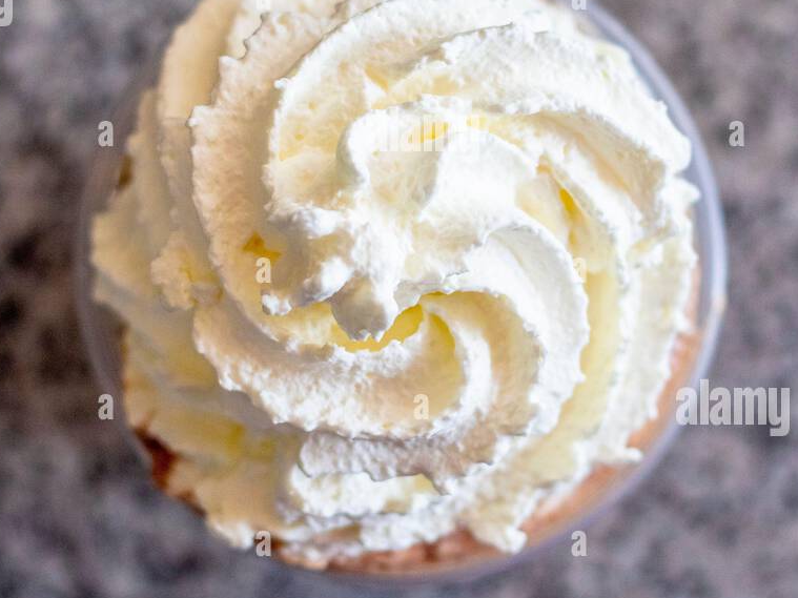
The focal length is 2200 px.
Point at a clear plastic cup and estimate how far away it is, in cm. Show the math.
Pixel: (693, 345)
Edges: (79, 248), (723, 306)
Size in the image = √((723 - 79)² + (306 - 248)²) = 647 px
Real size ≈ 10.1 cm
Distance = focal length × real size / size in the image = 2200 × 10.1 / 647 = 34.3 cm
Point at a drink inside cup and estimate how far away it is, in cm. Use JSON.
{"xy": [399, 262], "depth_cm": 28.4}
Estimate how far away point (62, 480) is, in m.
0.359
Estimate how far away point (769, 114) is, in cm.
36.8
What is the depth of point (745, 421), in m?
0.363
